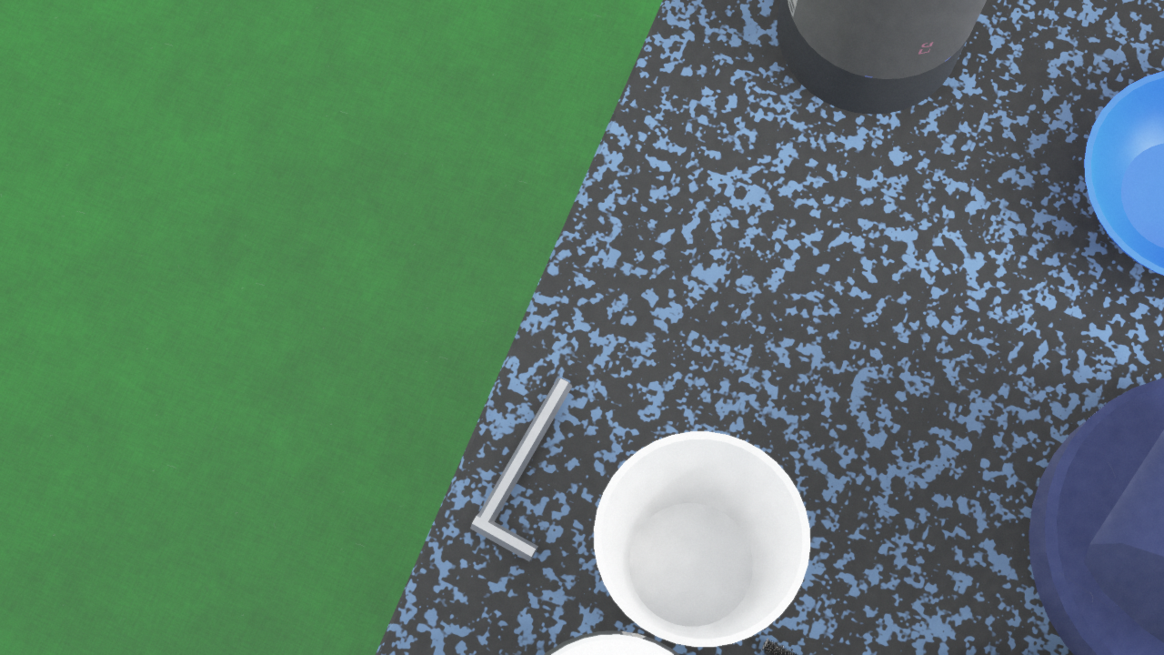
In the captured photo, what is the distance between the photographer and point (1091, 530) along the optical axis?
72.5 cm

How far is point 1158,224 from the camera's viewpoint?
79.5 centimetres

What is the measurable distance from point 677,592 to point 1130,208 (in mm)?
274

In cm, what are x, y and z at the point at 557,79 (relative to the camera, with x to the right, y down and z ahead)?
(-2.1, -21.6, 151.2)

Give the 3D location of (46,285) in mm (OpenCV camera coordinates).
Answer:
(-450, -36, 1461)

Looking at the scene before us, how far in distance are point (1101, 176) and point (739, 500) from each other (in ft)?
0.75

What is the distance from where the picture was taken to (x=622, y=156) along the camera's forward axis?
0.81 metres

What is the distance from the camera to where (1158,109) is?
798 millimetres

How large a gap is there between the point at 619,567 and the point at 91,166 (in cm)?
91.5

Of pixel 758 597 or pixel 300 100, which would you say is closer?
pixel 758 597

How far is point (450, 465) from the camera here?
1418 millimetres

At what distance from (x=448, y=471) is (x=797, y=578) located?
0.76m

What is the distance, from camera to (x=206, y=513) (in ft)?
4.62

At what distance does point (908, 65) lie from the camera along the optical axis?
763mm

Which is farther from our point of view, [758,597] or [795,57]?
[795,57]

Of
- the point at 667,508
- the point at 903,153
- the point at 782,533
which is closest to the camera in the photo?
the point at 782,533

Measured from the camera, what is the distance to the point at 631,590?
732mm

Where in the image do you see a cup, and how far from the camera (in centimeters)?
(702, 539), 75.5 centimeters
